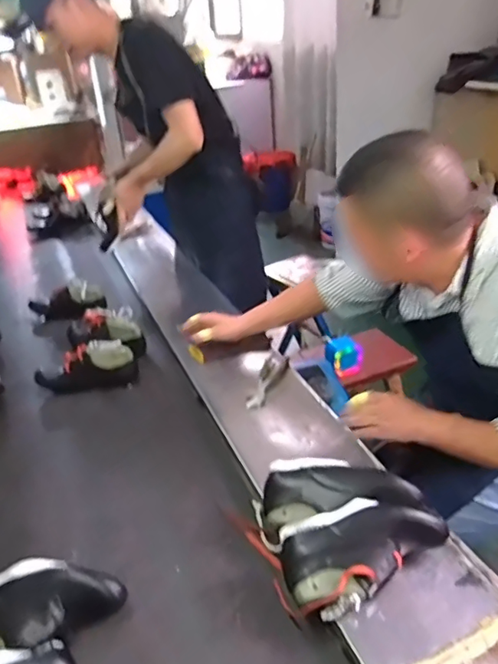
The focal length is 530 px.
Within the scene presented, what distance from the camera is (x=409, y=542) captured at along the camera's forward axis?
75.5 cm

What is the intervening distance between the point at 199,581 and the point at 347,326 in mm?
1345

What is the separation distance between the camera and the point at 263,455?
1.06 meters

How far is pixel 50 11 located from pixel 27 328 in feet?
2.78

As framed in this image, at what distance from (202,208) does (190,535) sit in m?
1.07

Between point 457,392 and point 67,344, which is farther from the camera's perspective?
point 67,344

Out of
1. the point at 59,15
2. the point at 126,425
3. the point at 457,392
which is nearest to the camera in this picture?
the point at 457,392

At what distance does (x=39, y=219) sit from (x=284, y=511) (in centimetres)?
189.3

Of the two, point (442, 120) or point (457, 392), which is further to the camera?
point (442, 120)

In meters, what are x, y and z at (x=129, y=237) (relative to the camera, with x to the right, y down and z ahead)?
(-0.468, -0.372, 2.082)

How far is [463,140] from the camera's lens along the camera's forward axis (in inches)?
89.23

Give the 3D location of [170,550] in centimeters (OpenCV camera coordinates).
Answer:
(-12.6, 35.0, 85.2)

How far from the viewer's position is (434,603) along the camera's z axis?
735 mm

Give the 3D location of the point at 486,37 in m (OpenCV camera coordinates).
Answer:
(0.957, -1.189, 2.139)

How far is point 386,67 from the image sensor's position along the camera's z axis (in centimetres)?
222.4

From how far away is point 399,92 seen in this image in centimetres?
227.4

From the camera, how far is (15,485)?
1039 mm

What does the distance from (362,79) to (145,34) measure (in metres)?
1.26

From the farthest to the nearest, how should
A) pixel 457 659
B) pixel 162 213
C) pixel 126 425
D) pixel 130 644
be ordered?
pixel 162 213
pixel 126 425
pixel 130 644
pixel 457 659

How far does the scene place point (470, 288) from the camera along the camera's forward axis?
0.86m

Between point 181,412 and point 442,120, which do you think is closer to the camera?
point 181,412

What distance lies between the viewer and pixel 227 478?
1.01 m

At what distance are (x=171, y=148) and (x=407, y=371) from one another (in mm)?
937
